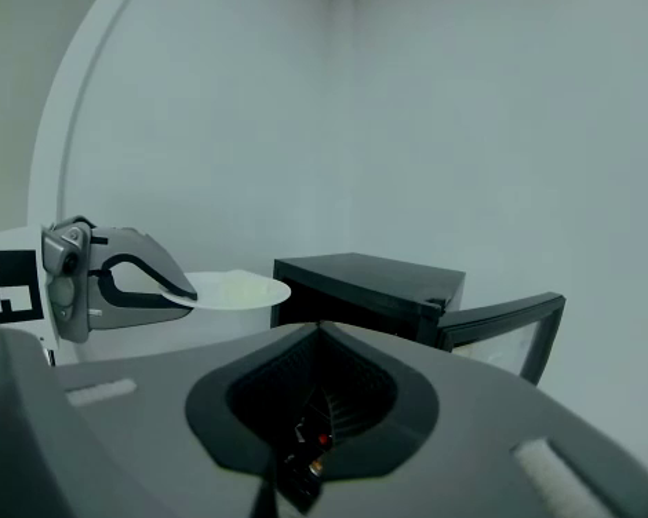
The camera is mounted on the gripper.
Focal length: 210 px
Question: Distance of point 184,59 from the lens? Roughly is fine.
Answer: 39 centimeters

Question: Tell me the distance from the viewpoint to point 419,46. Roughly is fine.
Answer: 52 centimeters

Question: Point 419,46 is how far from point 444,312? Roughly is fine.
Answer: 96 centimeters

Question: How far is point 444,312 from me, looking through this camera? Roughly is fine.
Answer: 25 centimeters

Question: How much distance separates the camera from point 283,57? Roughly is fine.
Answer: 61 centimeters

